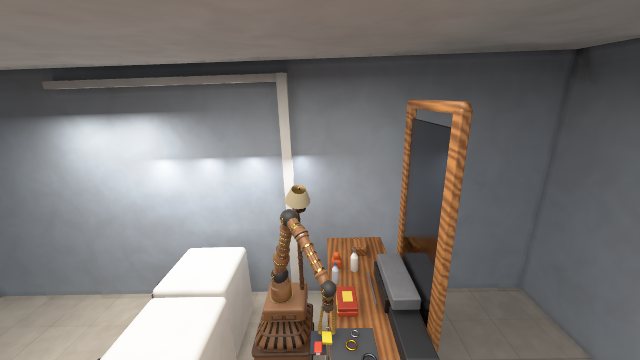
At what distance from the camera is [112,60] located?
2.247 meters

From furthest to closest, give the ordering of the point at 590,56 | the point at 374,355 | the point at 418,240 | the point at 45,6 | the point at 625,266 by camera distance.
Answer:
the point at 590,56 > the point at 625,266 > the point at 418,240 > the point at 374,355 > the point at 45,6

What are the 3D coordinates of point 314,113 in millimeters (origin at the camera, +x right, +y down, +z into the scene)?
(-57, -688, 2687)

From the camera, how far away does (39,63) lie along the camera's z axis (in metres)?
2.279

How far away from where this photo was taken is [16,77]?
261.2 centimetres

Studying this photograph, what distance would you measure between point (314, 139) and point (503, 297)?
2978 millimetres

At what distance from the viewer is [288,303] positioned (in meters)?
2.236

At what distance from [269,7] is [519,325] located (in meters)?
3.679

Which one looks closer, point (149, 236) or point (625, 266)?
point (625, 266)

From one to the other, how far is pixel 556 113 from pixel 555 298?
1.957 metres

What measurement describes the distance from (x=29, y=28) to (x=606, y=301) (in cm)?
440.5

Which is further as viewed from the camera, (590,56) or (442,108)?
(590,56)

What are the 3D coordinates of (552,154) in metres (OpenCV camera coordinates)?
(2.483, -0.272, 2.775)

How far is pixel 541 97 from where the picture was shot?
2.614 metres

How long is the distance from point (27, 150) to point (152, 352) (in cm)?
280.6

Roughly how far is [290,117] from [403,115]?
1.169 metres

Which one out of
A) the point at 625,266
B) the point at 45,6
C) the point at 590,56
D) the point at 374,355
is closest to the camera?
the point at 45,6

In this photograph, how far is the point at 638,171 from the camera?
2018 millimetres

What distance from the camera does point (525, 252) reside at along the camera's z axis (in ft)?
10.379

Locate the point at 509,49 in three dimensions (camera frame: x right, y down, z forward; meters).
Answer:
(1.724, -1.187, 2.365)

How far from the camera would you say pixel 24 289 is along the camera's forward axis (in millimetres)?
3420

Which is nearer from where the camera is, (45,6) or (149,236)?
(45,6)

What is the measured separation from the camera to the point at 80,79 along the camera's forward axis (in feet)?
8.567
